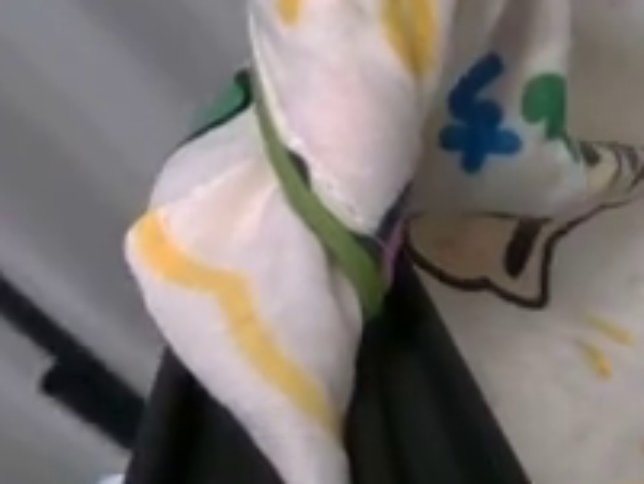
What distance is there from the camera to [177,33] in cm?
125.0

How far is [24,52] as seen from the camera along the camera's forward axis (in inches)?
47.23

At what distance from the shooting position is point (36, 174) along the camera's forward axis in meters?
1.29

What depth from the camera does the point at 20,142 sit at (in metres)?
1.26

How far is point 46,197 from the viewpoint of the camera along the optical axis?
1.32 metres

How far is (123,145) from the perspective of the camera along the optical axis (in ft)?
4.33

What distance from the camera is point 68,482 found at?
5.337 ft
